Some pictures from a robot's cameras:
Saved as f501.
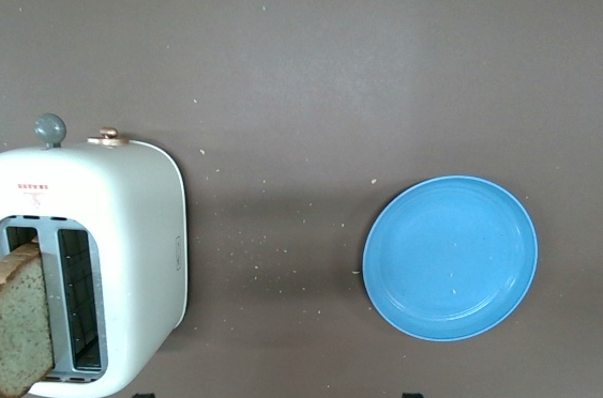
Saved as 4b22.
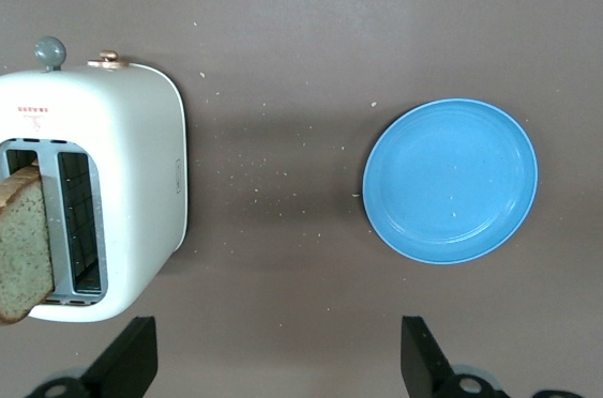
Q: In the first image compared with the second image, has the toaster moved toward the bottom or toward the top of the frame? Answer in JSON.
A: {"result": "toward the bottom"}
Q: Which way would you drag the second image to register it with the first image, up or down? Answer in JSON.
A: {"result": "down"}
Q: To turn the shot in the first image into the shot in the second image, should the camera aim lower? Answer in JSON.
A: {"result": "yes"}
